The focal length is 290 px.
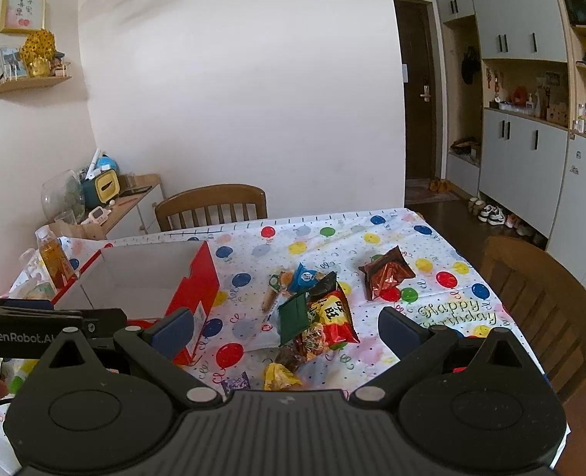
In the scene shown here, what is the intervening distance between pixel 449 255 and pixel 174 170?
4.145 feet

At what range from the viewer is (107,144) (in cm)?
121.7

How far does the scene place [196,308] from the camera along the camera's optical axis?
0.44m

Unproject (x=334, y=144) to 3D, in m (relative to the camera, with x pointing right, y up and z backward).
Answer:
(0.201, 0.450, -1.319)

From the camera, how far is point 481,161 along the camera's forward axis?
2139 millimetres

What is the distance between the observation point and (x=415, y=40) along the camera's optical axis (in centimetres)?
233.3

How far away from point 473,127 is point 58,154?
3517mm

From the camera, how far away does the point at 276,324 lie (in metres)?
0.40

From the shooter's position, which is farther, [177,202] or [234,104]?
[234,104]

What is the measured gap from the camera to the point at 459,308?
420 mm

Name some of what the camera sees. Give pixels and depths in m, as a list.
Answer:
- shiny brown bag [387, 276]: 0.474 m

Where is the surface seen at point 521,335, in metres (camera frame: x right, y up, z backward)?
(0.373, -0.156, -0.336)

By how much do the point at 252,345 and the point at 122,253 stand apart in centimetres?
35.5

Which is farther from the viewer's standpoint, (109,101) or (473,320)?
(109,101)

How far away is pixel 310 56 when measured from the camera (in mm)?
1114

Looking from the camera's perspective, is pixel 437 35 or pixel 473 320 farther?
pixel 437 35

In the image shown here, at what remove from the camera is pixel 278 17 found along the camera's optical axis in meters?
1.01

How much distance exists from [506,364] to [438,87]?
3.24m
